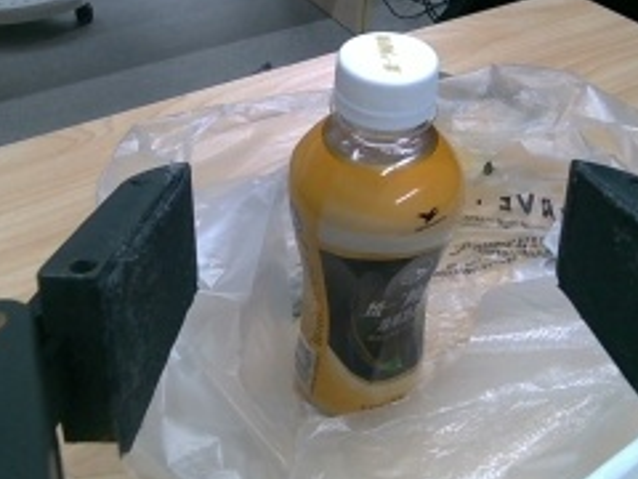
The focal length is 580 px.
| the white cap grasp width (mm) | 28 |
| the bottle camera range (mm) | 171 |
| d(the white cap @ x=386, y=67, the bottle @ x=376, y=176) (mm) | 32 |
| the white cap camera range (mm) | 161 |
